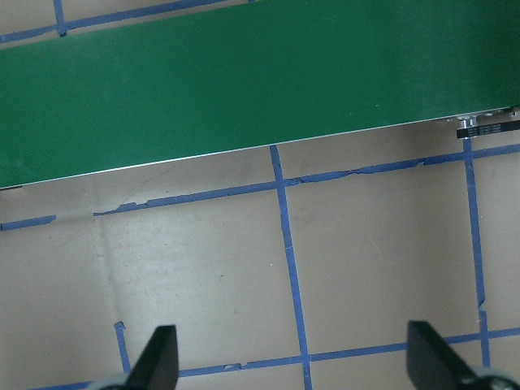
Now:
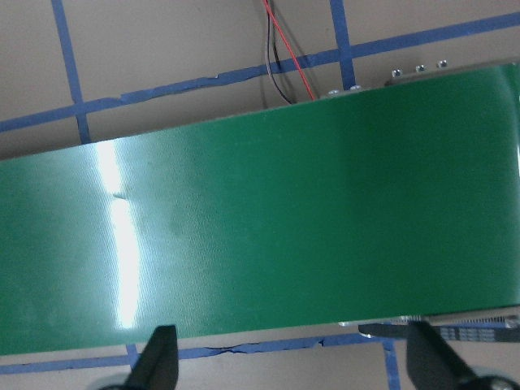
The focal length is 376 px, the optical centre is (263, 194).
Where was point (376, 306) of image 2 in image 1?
[484, 103]
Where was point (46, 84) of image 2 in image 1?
out of view
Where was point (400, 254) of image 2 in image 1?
[499, 68]
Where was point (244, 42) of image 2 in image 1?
out of view
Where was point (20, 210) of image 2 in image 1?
[243, 41]
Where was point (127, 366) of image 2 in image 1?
[275, 190]
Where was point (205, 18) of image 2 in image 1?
out of view
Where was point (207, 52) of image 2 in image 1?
out of view
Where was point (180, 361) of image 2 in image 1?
[317, 183]
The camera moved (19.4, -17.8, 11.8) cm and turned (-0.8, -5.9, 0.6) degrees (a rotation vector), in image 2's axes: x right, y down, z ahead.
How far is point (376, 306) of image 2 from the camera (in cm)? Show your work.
In image 1: (484, 103)
Lens distortion: small
Without the rotation = (484, 103) rotated by (0.8, 5.9, -0.6) degrees = (540, 88)
Disparity in y = 88 − 306 = -218 px
Pixels from centre = 88 − 194 = -106 px
Depth = (focal length × move down − pixels from centre × move ahead) ÷ disparity = (376 × (-17.8) − (-106) × 11.8) ÷ (-218) = (-6692.8 − (-1250.8)) ÷ (-218) = -5442 ÷ (-218) = 25.0 cm
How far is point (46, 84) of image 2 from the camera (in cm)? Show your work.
In image 1: out of view, so can't triangulate
Depth ≈ 33.4 cm
